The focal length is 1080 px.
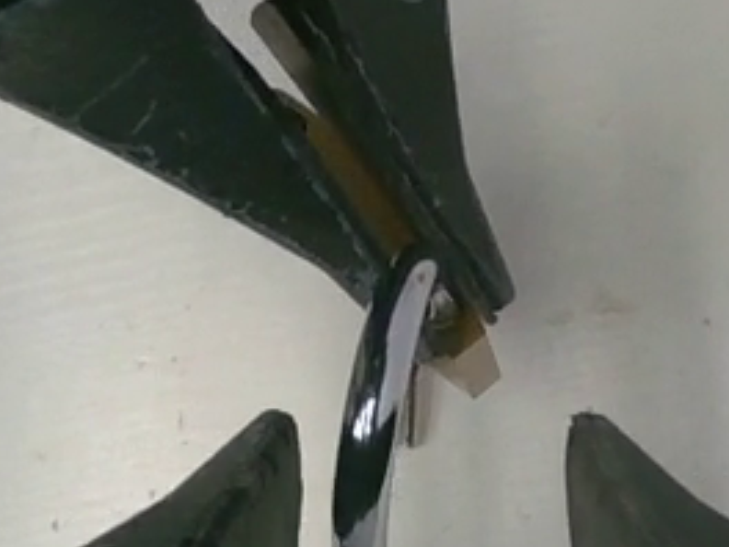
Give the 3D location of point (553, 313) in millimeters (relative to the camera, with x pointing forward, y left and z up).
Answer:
(295, -52, -11)

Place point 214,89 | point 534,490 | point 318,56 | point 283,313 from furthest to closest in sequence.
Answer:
point 283,313 > point 534,490 > point 318,56 > point 214,89

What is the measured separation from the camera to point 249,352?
0.307m

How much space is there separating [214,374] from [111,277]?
42mm

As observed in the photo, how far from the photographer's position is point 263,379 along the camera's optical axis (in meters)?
0.304

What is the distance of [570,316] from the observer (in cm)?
29.4

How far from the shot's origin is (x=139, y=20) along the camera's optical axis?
0.103 m

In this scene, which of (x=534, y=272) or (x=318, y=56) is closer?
(x=318, y=56)

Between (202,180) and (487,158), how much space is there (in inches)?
7.25

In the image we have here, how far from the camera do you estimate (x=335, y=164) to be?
0.150 meters

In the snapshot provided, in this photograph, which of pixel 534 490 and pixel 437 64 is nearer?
pixel 437 64

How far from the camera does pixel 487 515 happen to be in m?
0.286

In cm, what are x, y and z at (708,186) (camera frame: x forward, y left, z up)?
(29.5, -9.6, 2.4)

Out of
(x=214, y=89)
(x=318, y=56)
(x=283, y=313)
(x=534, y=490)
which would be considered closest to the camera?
(x=214, y=89)

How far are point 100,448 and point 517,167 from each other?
5.60 inches

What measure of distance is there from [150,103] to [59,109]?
11 millimetres

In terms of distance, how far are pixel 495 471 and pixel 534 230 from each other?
0.068 m

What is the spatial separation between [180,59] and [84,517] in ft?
0.719

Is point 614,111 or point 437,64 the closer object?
point 437,64

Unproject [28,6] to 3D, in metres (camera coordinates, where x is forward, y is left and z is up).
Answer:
(0.091, 0.027, 0.022)

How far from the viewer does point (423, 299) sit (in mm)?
155

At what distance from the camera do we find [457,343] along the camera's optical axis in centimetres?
19.1

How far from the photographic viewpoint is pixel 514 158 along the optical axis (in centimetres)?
30.5
